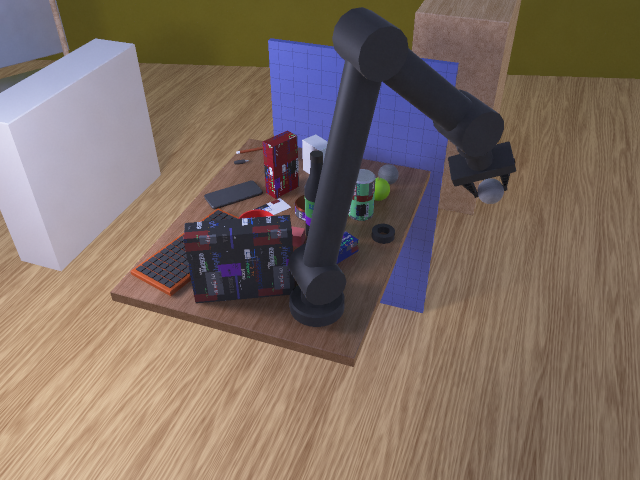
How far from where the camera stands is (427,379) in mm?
2157

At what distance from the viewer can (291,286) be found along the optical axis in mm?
1354

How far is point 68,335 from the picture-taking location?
232.9 centimetres

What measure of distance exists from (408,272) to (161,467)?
109.2 centimetres

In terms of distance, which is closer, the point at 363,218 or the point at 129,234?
the point at 363,218

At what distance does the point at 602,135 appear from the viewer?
11.492ft

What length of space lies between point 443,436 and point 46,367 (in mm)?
1419

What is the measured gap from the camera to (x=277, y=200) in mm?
1655

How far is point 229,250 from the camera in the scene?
1268 millimetres

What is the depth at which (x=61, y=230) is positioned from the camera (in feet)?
8.391

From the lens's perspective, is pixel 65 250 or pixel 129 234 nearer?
pixel 65 250

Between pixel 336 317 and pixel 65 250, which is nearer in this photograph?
pixel 336 317

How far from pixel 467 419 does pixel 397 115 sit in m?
1.024

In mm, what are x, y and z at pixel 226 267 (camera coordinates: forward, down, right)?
(1296, 58, -198)

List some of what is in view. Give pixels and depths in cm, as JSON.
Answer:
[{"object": "box", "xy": [239, 258], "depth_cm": 128.5}]

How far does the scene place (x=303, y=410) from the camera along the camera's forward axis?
2.059 meters

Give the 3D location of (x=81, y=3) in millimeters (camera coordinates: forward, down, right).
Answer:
(4122, -1596, -1610)

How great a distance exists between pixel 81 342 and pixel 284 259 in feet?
4.394
